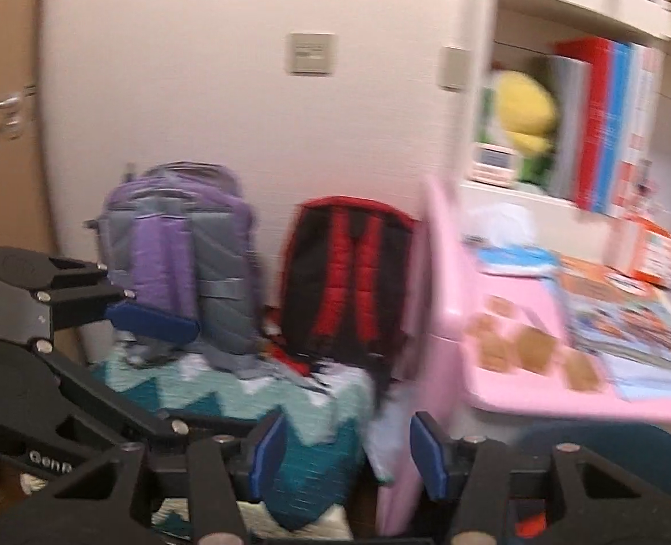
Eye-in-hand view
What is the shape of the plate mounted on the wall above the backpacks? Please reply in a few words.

Roughly square

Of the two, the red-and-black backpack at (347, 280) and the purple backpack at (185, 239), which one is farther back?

The red-and-black backpack, I'd say.

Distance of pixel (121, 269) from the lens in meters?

Roughly 0.810 metres.

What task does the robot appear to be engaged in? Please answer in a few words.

Unclear; the gripper holds nothing

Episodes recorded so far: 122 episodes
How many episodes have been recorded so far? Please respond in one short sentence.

So far, 122 episodes have been recorded.

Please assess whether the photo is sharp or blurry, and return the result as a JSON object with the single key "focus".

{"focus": "blurry"}

